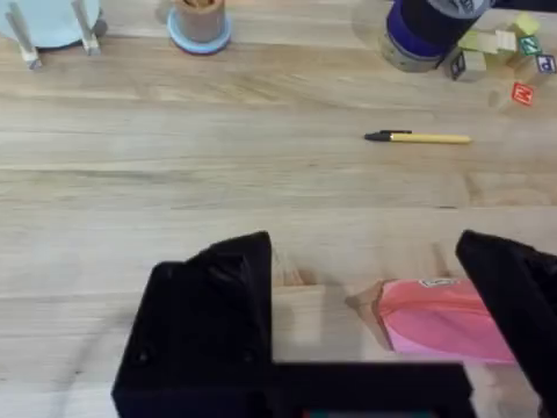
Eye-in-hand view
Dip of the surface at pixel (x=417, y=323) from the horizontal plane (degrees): 67
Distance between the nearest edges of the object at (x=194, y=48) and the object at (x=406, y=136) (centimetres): 21.1
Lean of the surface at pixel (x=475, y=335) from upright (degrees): 27
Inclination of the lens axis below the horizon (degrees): 70
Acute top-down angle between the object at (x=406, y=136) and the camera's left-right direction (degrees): 4
